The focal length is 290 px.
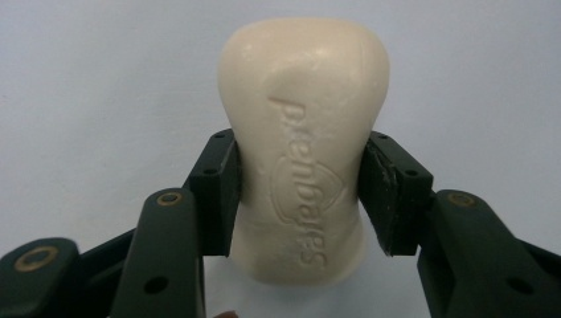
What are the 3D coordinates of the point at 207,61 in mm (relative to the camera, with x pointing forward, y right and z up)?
(136, -35, 46)

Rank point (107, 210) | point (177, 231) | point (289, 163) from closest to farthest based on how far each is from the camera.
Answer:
point (177, 231)
point (289, 163)
point (107, 210)

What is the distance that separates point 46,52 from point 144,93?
0.05m

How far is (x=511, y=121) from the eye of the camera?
0.452ft

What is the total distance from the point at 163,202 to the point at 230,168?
22 millimetres

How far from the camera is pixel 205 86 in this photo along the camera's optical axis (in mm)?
135

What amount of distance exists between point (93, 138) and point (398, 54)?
0.15 metres

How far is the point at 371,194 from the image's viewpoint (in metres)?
0.09

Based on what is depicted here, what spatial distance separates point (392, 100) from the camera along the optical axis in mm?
137

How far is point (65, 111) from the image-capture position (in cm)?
13.2

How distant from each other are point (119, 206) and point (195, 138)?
4.5 centimetres

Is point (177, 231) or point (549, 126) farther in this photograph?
point (549, 126)

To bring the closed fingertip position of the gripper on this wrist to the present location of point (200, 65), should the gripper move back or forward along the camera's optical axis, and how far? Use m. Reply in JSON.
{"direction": "forward", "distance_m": 0.028}

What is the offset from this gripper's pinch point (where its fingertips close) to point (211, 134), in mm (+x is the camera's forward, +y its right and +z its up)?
(25, -37, 7)

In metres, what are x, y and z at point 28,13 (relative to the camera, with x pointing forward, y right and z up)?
(0.136, -0.120, 0.069)

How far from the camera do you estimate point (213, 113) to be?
13.4cm

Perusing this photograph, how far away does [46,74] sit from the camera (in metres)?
0.13

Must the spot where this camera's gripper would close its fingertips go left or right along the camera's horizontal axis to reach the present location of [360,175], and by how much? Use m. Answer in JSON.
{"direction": "right", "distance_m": 0.023}

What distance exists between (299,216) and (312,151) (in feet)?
0.07

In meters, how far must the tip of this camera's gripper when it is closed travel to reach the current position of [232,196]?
0.03

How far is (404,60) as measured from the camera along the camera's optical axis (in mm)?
139

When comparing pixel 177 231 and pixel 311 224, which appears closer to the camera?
pixel 177 231

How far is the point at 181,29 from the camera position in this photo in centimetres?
13.7

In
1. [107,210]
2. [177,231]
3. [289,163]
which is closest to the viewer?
[177,231]

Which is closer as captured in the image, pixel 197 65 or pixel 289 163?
pixel 289 163

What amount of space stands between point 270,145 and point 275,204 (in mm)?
19

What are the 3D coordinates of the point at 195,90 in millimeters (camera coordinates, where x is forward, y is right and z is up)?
(135, -40, 32)
